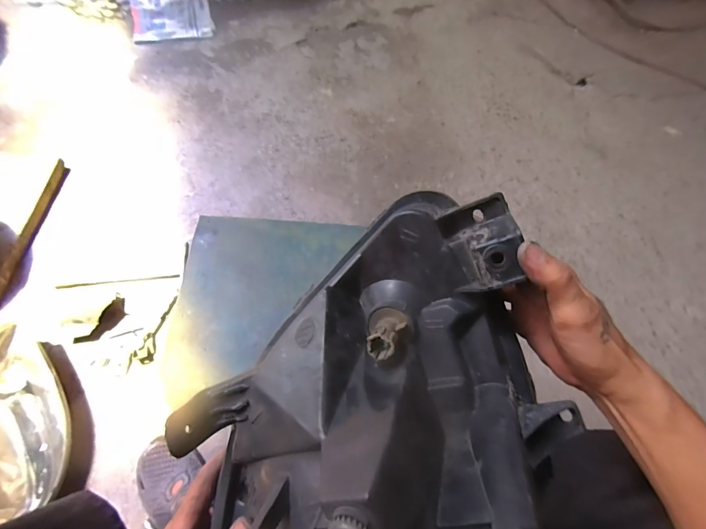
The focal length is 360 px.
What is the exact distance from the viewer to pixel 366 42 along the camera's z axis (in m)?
1.347

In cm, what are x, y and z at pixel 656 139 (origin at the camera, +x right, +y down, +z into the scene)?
(91.7, -38.0, 112.0)

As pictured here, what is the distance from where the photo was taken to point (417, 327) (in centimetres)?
30.6

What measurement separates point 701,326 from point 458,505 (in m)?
0.981

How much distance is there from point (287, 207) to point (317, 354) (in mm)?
742

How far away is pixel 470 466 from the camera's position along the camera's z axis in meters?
0.252

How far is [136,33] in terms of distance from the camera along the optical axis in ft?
4.224

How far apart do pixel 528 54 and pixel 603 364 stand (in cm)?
144.1

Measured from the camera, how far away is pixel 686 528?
0.249 metres

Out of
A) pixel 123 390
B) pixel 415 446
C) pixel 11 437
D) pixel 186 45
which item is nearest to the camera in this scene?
pixel 415 446

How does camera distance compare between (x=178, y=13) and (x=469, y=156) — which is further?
(x=178, y=13)

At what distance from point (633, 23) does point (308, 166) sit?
1436 mm

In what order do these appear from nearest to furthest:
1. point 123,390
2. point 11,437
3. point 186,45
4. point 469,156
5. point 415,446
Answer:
point 415,446 → point 11,437 → point 123,390 → point 469,156 → point 186,45

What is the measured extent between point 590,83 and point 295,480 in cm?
156.2

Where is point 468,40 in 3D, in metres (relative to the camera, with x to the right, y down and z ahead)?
(0.437, -0.854, 1.367)

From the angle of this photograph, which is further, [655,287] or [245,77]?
[245,77]

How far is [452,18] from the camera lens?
1448mm

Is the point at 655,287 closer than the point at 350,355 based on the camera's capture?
No

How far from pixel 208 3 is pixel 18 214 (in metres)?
1.135

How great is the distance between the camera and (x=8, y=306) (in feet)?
2.544

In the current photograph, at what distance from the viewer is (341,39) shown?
135.0 centimetres

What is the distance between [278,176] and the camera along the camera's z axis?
100.6 centimetres

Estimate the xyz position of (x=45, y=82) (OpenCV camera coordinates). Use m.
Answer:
(-1.043, -0.616, 1.149)
